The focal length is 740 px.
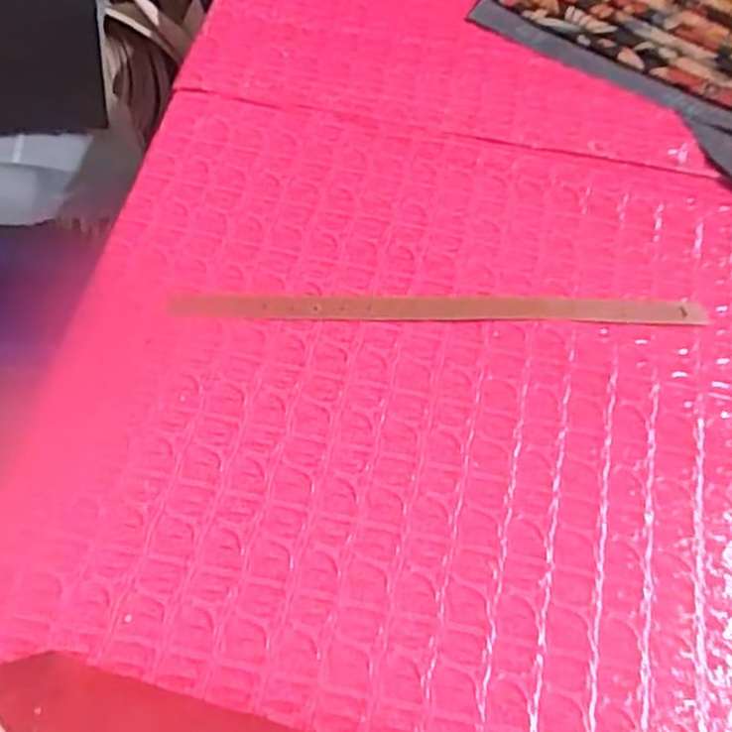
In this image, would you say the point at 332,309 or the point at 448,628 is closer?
the point at 448,628

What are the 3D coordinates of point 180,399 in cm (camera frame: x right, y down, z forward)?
(-6.8, 1.2, 27.1)

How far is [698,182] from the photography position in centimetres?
33.6

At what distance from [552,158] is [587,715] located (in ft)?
0.76

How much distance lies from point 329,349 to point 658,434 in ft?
0.41

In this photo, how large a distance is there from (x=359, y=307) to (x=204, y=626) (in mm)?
131

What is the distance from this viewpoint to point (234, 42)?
37.5 centimetres

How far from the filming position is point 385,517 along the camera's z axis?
0.829 ft

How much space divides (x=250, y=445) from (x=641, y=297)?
0.17 m

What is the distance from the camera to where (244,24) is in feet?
1.25

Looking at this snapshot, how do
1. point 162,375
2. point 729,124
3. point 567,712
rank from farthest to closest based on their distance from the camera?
point 729,124
point 162,375
point 567,712

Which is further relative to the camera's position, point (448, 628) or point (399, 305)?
point (399, 305)

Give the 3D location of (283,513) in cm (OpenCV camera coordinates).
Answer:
(-2.8, 5.0, 25.1)

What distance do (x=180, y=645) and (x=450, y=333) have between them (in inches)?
5.82

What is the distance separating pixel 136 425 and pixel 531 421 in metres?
0.14

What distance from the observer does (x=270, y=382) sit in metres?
0.28

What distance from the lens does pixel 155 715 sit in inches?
7.98

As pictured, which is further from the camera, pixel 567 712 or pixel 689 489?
pixel 689 489

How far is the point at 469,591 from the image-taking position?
241 millimetres

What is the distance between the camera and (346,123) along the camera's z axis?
1.149ft

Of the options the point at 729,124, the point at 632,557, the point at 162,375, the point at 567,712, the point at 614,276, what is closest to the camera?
the point at 567,712

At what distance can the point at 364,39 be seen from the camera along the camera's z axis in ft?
1.24

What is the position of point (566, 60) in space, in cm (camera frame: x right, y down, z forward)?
(10.1, -15.4, 37.4)
